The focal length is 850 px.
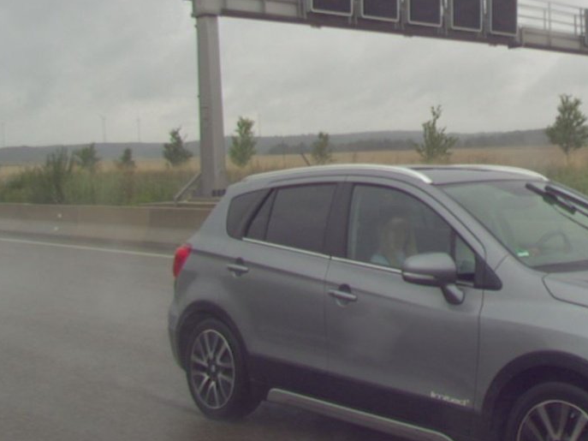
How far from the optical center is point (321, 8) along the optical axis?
2147 centimetres

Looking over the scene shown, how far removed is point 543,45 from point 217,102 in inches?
516

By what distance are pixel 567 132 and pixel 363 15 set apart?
22239 mm

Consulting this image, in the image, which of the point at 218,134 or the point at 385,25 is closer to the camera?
the point at 218,134

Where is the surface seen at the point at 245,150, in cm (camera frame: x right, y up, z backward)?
(-336, 501, -6428)

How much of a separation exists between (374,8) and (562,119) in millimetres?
22358

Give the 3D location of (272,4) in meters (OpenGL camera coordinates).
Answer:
(-0.48, 5.08, -20.80)

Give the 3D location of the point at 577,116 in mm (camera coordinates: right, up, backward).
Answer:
(13942, 4956, -40365)

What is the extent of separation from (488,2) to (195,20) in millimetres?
9963

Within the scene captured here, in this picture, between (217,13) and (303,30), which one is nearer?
(217,13)

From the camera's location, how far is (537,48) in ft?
91.0

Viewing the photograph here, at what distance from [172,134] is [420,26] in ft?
166

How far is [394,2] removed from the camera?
74.2 ft

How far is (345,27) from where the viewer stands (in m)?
21.4

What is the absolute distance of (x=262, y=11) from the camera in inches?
808

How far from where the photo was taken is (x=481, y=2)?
81.9ft

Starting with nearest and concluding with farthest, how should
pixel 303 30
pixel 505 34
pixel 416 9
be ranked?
pixel 303 30 < pixel 416 9 < pixel 505 34

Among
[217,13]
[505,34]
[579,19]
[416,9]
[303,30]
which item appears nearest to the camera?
[217,13]

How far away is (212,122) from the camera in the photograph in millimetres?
19708

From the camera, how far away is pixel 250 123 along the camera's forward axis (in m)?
64.5

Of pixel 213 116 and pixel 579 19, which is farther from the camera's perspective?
pixel 579 19

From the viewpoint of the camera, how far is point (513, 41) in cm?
2641

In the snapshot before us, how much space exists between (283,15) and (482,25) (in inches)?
284
